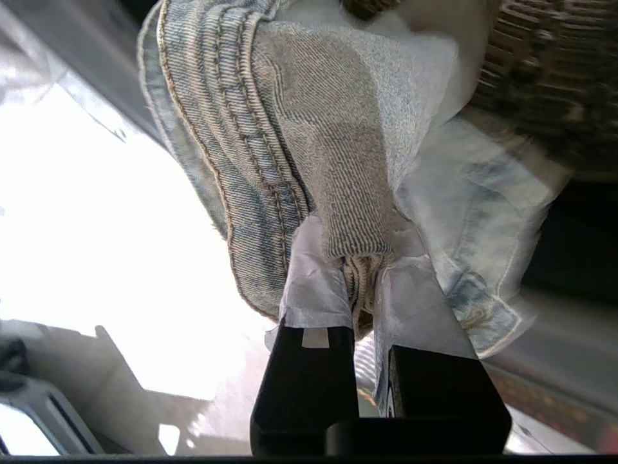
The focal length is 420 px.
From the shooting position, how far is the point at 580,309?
0.952 ft

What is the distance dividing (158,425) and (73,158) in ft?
1.451

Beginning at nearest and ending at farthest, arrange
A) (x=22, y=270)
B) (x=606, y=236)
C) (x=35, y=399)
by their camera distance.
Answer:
(x=606, y=236) → (x=35, y=399) → (x=22, y=270)

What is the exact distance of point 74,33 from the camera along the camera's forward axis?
0.312 meters

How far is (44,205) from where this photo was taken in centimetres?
65.0

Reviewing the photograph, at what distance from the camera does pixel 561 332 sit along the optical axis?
31.1 cm

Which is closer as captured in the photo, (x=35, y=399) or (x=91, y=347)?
(x=35, y=399)

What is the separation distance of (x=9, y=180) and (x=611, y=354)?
77.8 cm

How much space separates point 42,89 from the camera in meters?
0.663

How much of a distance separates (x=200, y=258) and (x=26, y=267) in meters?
0.255

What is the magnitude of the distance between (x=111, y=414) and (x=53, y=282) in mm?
221

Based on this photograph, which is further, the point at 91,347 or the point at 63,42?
the point at 91,347

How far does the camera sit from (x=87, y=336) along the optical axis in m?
0.648

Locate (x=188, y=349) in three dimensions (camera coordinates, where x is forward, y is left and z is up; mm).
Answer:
(678, 194, -190)

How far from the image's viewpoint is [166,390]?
0.666 metres

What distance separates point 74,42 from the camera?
0.318 meters

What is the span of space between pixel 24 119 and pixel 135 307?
33.8 cm

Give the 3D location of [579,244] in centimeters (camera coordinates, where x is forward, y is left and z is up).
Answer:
(28.2, -18.7, -0.9)

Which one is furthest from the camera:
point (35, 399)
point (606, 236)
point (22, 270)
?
point (22, 270)

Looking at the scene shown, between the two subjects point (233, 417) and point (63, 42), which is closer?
point (63, 42)

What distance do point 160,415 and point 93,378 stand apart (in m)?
0.119

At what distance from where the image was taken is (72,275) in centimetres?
65.0

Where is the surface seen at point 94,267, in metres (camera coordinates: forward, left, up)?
(0.658, 0.335, -0.056)
